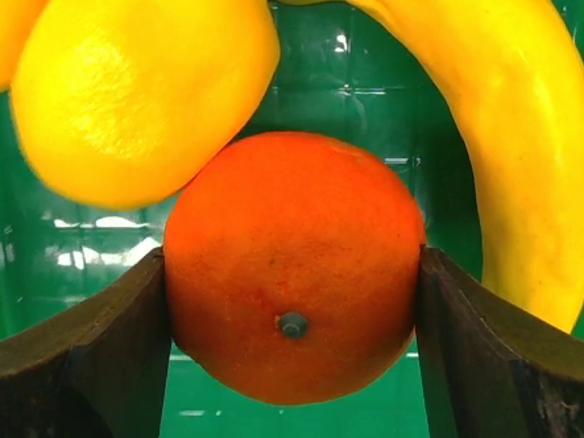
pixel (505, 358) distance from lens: 70 mm.
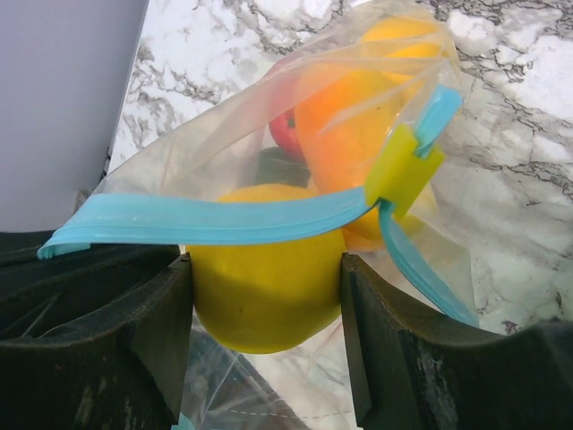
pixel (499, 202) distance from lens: 238 mm.
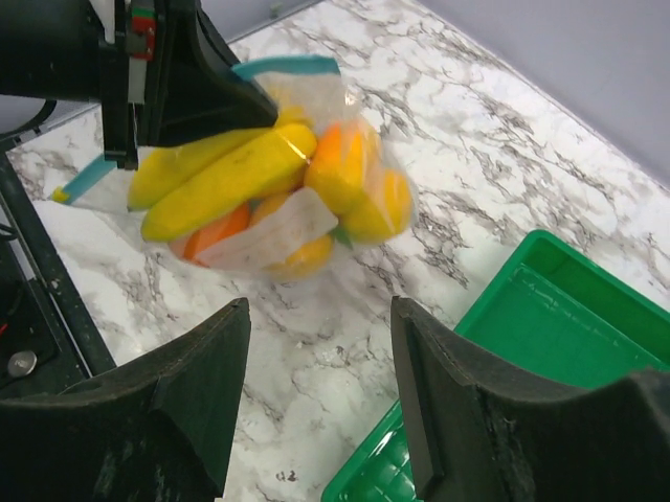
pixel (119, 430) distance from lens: 61 mm.
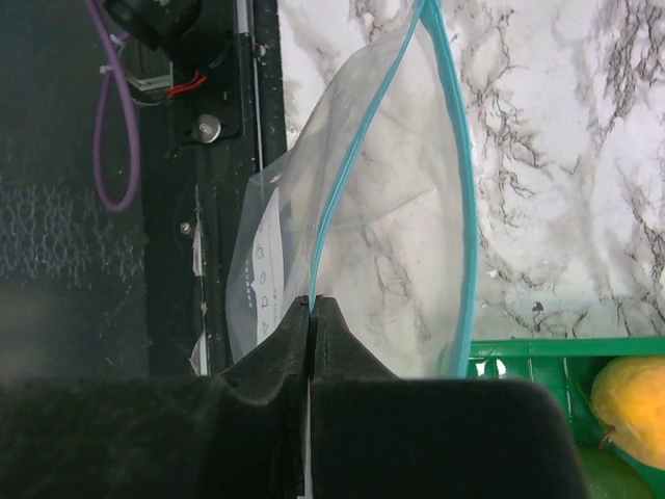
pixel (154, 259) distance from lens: 410 mm.
